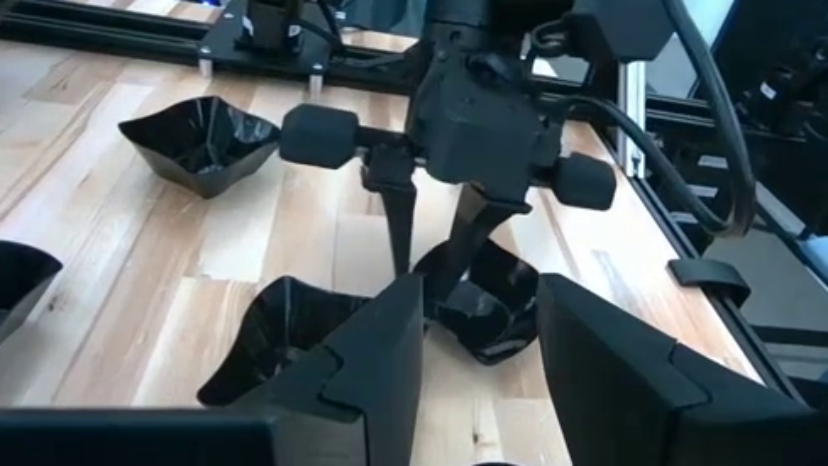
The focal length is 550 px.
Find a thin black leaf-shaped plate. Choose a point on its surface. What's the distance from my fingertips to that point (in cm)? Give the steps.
Where the fingertips would meet: pixel (484, 303), depth ≈ 11.0 cm
Thin black leaf-shaped plate: pixel (205, 143), depth ≈ 41.5 cm
Forward = object depth - fingertip depth = 41.5 - 11.0 = 30.5 cm
Right of the fingertips ≈ -18.3 cm
Down from the fingertips ≈ -6.8 cm
Total distance = √(forward² + right² + down²) = √(30.5² + (-18.3)² + (-6.8)²) = 36.2 cm
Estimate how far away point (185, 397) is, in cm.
25.5
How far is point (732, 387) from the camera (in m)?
0.06
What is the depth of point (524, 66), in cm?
24.9
